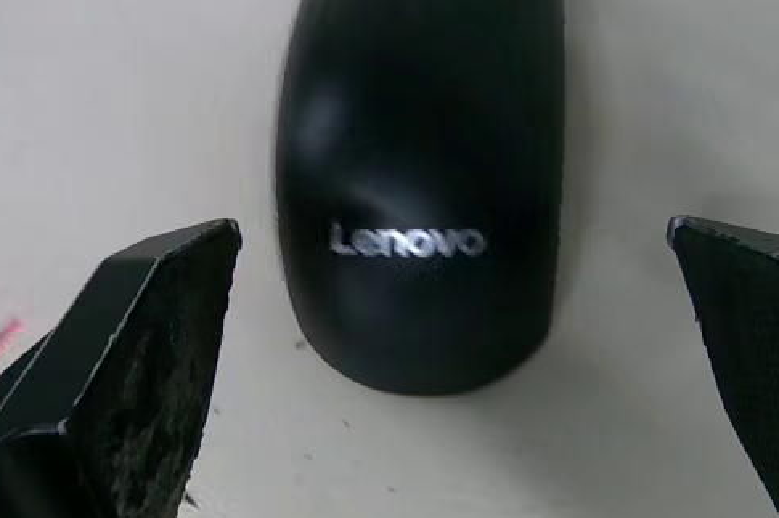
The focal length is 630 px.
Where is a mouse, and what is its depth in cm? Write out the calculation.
Pixel: (420, 124)
Edge pixels: (277, 139), (562, 144)
Apparent span = sqrt((562 - 277)**2 + (144 - 139)**2) = 285 px
Actual span ~ 5.3 cm
Distance = focal length * actual span / apparent span = 630 * 5.3 / 285 = 11.7 cm
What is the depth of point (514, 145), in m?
0.108
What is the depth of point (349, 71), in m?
0.117
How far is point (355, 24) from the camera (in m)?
0.122
